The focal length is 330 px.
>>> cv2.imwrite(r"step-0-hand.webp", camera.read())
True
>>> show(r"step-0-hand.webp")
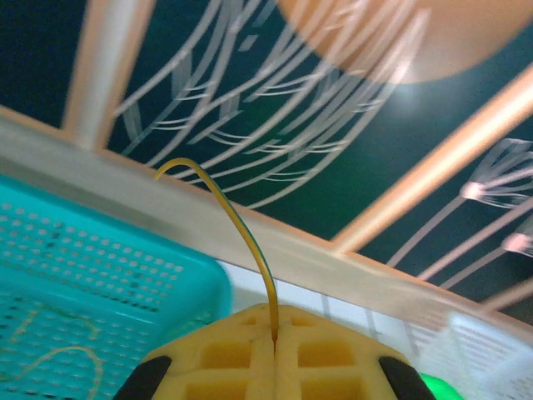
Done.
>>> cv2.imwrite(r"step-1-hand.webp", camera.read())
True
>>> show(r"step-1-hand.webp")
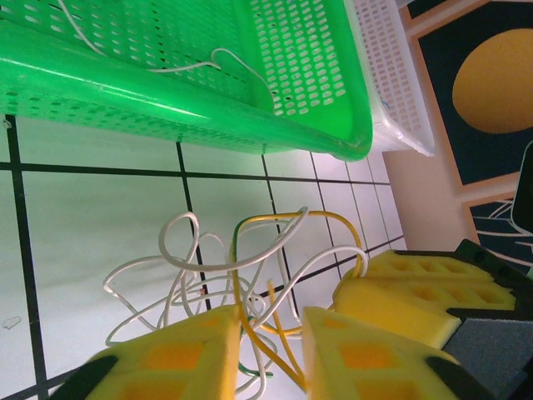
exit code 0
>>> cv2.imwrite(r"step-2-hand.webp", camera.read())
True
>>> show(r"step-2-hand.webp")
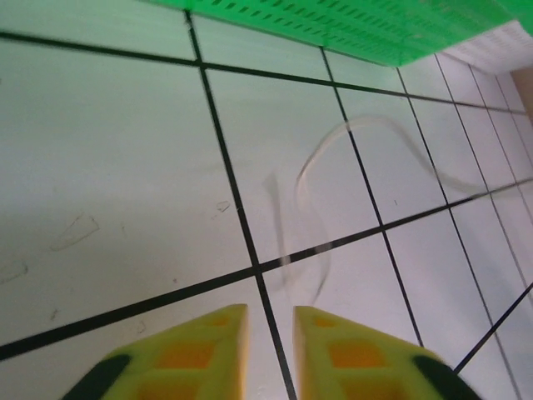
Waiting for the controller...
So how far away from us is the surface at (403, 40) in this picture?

Around 21.7 cm.

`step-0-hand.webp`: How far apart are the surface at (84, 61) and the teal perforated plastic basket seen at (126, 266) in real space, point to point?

Around 19.3 cm.

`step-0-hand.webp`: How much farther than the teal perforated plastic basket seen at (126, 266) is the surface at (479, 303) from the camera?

Around 26.1 cm.

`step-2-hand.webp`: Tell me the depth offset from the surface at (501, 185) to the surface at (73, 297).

Around -25.8 cm.

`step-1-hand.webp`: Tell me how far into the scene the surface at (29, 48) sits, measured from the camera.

Around 7.7 cm.

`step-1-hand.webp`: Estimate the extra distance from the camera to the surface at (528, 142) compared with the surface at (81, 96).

Around 46.8 cm.

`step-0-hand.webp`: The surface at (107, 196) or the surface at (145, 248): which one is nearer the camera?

The surface at (145, 248).

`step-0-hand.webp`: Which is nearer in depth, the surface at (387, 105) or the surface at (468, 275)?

The surface at (387, 105).

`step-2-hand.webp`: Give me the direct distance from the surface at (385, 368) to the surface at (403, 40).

Around 22.0 cm.

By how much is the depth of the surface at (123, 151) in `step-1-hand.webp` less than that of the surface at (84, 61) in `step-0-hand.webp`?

8.4 cm.

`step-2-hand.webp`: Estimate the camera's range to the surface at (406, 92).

Around 28.3 cm.

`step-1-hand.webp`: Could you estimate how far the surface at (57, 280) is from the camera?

Around 15.6 cm.

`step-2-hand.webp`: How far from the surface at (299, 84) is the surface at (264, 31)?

Around 3.7 cm.

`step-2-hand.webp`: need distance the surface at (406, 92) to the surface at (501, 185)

Around 17.6 cm.

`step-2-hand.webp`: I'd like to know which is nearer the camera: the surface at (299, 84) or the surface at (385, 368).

The surface at (385, 368).

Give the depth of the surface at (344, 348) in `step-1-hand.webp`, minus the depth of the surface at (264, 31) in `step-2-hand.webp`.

-12.1 cm.

